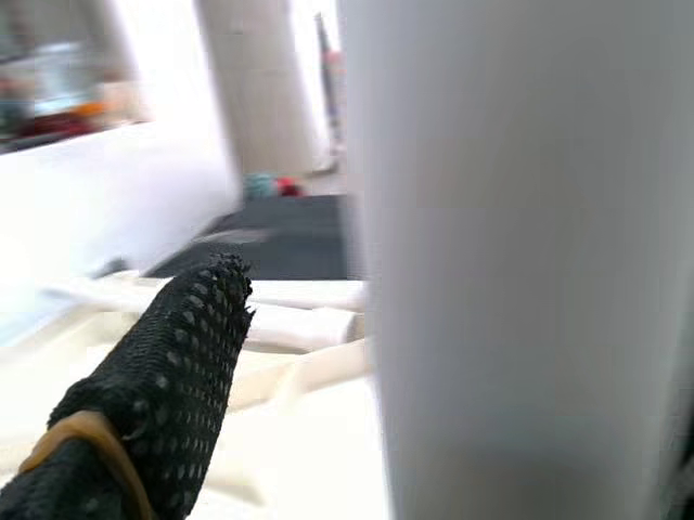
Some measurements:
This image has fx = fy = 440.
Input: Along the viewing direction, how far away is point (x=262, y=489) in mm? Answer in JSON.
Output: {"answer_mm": 234}
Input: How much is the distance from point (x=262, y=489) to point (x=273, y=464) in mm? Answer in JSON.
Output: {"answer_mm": 21}
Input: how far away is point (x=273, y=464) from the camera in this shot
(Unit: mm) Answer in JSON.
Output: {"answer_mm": 255}
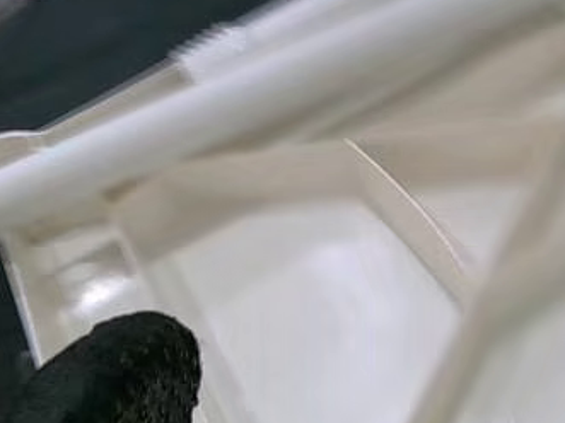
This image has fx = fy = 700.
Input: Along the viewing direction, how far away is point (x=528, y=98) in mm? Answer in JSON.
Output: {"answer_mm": 298}
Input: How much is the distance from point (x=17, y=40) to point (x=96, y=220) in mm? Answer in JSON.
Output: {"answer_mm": 257}
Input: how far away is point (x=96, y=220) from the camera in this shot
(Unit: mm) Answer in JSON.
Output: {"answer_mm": 324}
